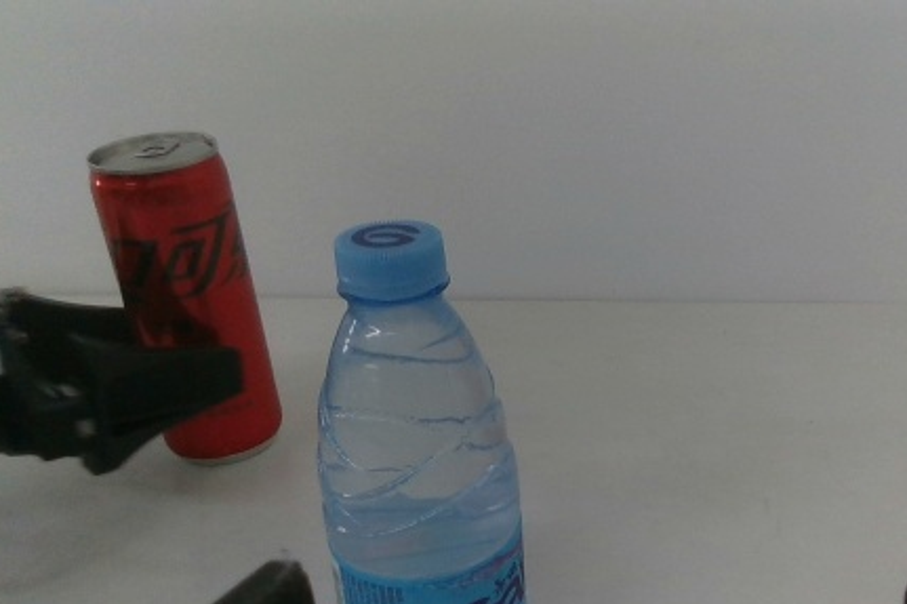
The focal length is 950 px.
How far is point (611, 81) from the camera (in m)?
0.577
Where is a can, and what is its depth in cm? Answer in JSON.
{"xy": [190, 297], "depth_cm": 42.9}
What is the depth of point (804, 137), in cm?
58.7
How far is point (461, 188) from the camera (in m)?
0.617
